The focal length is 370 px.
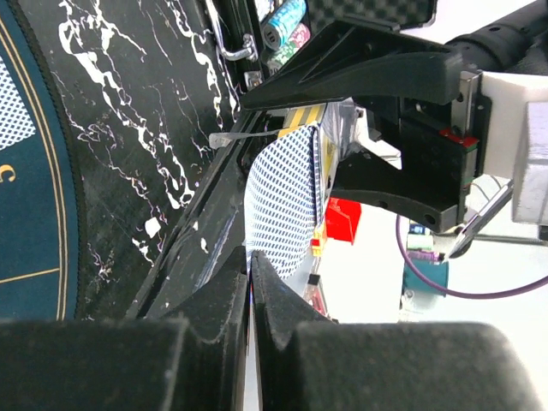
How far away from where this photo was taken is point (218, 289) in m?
0.095

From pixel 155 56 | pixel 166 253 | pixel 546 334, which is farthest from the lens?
pixel 546 334

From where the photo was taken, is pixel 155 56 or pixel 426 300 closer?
pixel 155 56

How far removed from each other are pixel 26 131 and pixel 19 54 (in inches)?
1.87

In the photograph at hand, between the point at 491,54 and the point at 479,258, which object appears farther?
the point at 479,258

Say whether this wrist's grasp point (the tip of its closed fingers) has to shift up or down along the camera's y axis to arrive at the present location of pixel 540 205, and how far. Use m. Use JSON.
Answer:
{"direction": "up", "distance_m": 0.019}

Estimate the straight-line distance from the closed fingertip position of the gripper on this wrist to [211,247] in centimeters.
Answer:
34.3

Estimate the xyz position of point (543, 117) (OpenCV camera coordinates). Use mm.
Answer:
(109, -36, 155)

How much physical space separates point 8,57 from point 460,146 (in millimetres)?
268

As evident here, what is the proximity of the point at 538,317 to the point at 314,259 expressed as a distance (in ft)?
8.458

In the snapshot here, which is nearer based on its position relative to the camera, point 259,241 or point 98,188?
point 259,241

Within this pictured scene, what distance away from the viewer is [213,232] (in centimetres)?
48.3

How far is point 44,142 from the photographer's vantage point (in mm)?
243

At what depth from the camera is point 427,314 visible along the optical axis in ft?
9.263

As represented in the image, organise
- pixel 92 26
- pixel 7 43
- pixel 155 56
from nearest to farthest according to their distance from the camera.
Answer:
1. pixel 7 43
2. pixel 92 26
3. pixel 155 56

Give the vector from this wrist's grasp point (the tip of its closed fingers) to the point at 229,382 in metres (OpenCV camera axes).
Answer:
(0.004, 0.008, -0.093)

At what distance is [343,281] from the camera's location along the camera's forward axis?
122.5 cm

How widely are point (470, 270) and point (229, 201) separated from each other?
2.963m

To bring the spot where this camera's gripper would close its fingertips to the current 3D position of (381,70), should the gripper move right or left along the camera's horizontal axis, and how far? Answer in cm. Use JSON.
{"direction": "right", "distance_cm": 6.4}

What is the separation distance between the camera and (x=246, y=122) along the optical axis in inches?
20.99

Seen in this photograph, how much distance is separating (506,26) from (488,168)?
9.1 centimetres

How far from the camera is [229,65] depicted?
0.482 m

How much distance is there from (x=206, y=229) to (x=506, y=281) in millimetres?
3090

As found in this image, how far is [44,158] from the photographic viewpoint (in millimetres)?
244

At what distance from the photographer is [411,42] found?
0.606ft

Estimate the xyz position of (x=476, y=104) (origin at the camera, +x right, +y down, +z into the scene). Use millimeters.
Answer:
(102, -51, 191)

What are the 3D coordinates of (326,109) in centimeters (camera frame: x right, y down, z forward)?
(2.9, -5.4, 21.0)
